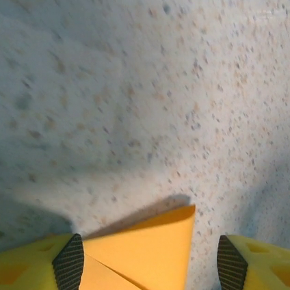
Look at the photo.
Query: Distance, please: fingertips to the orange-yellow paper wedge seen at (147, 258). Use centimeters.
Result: Distance is 3.0 cm.
